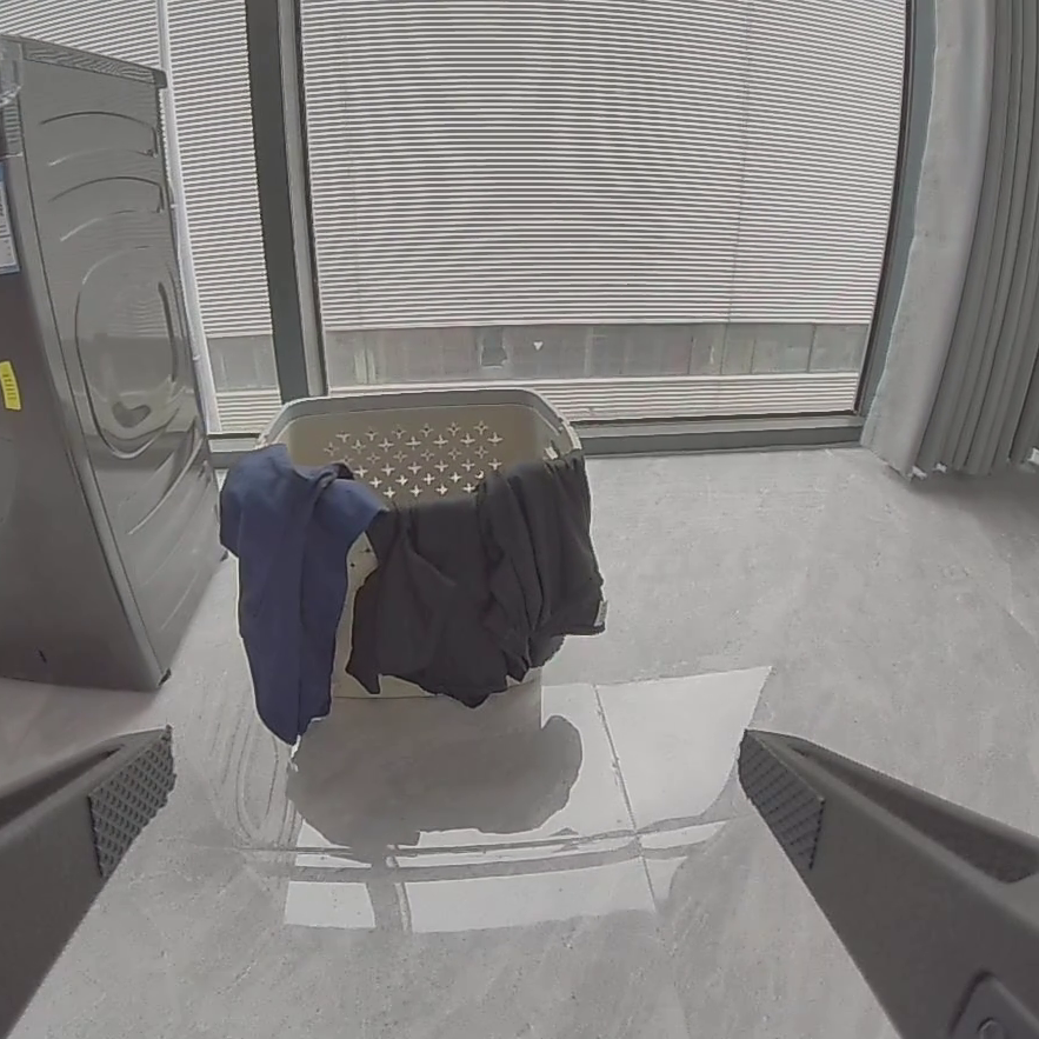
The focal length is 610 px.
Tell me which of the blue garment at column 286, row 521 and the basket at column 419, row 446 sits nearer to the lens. the blue garment
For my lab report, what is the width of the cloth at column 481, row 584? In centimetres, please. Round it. roughly 27 cm
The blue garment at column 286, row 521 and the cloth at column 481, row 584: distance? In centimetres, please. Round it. roughly 22 cm
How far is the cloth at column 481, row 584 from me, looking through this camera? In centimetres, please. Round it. roughly 66 cm
